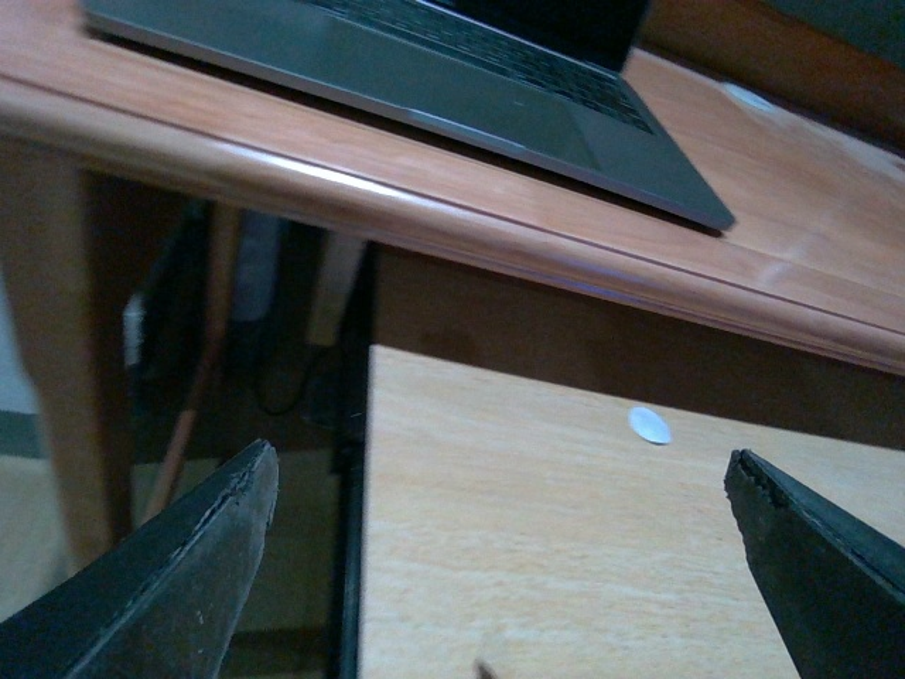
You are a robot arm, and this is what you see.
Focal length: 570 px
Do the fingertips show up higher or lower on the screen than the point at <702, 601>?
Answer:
higher
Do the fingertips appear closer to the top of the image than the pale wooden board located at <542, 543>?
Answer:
yes
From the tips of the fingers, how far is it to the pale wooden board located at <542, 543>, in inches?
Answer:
5.4 in
